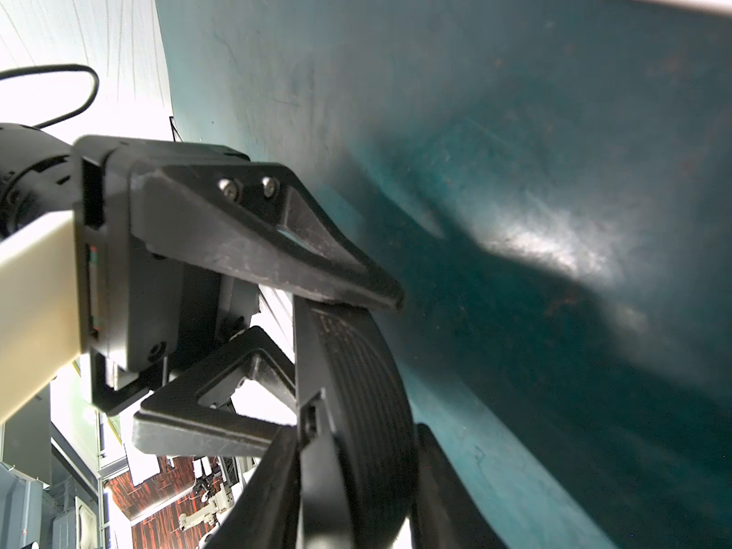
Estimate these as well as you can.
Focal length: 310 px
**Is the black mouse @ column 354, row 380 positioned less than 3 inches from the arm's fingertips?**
yes

